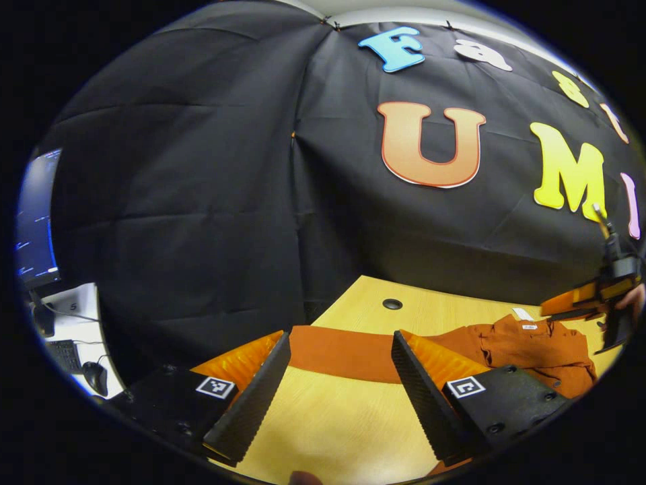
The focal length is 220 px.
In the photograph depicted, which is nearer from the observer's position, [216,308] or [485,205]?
[485,205]

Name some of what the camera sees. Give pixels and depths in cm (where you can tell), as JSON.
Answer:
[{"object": "sleeve", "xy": [340, 350], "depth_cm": 33.8}, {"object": "monitor", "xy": [37, 222]}]

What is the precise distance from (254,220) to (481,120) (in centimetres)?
71.1

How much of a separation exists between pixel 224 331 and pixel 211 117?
708 millimetres

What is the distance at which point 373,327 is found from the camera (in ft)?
1.353

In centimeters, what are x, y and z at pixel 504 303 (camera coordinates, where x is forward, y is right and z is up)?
(45.8, 54.8, -21.2)

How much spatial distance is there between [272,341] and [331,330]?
29.8 centimetres

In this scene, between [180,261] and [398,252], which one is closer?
[180,261]

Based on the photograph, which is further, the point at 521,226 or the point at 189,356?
the point at 189,356

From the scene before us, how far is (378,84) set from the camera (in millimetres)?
476

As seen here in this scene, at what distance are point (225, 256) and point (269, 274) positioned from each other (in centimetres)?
15.4

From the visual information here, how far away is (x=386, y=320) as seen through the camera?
439 mm

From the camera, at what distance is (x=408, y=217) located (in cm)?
53.1

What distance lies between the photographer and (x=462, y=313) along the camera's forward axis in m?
0.443

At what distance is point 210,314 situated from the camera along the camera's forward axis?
0.545 m

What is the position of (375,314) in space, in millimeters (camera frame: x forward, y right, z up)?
(462, 120, -191)

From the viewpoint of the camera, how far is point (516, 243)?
394 mm

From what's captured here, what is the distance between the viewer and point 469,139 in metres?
0.402
